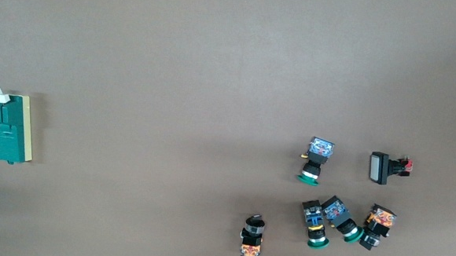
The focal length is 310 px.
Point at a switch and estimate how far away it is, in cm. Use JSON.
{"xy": [13, 129], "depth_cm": 52.8}
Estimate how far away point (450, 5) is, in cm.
46.1
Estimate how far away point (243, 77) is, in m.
0.509
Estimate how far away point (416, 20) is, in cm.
46.9
